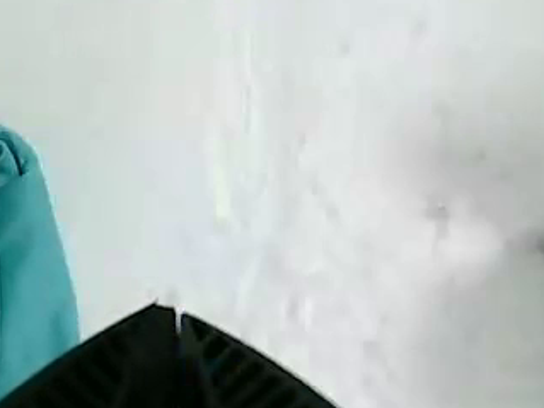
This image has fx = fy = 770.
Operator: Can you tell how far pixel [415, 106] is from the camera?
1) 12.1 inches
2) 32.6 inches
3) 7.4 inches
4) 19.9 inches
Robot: 1
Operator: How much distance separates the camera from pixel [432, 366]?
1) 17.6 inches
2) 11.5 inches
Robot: 2
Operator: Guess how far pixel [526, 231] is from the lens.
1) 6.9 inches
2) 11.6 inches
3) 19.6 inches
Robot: 2
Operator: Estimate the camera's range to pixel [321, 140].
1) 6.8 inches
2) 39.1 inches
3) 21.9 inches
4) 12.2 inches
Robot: 4
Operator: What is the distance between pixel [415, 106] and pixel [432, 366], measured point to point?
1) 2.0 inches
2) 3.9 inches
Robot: 2
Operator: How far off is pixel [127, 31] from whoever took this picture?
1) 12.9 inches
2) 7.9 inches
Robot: 1
